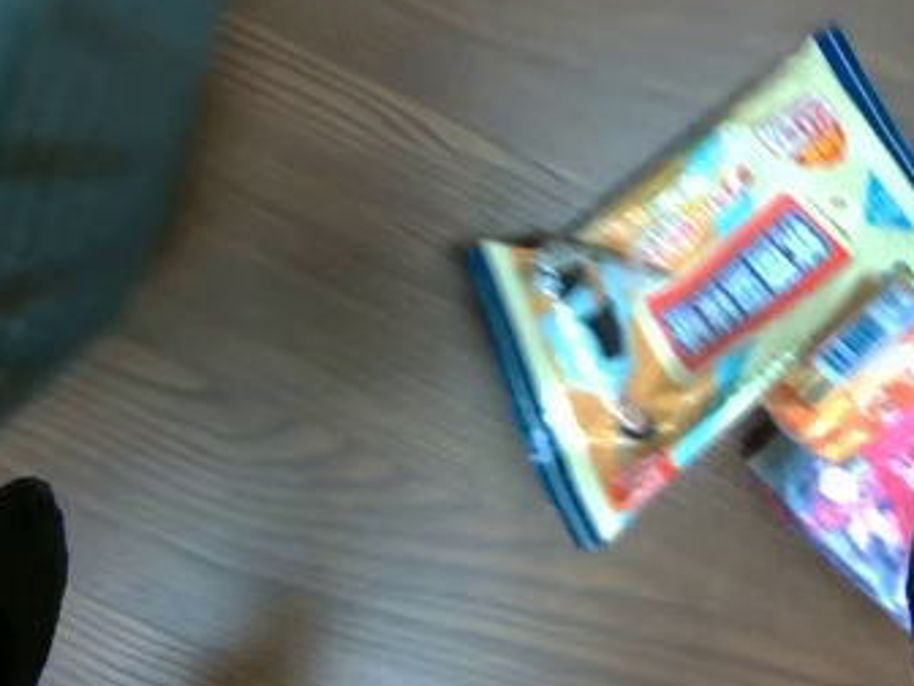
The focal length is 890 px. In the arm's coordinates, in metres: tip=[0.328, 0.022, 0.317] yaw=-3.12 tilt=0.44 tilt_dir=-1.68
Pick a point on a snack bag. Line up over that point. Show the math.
Snack bag: at (659, 311)
Where the gripper would land: (427, 272)
Offset right in the picture ≈ 0.105 m
Offset up in the picture ≈ -0.015 m
Picture right, in the arm's axes = (cos(yaw), sin(yaw)) = (cos(-3.12), sin(-3.12)) = (-1.000, -0.022)
Picture up, in the arm's axes = (-sin(yaw), cos(yaw)) = (0.022, -1.000)
Move = offset right * picture right + offset up * picture up = 0.105 * (-1.000, -0.022) + (-0.015) * (0.022, -1.000) = (-0.105, 0.013) m
New position = tip + move = (0.328, 0.022) + (-0.105, 0.013) = (0.223, 0.035) m
Distance to move = sqrt((-0.105)^2 + 0.013^2) = 0.106 m
Already lined up (within 0.02 m)? 0.106 >= 0.02, so no
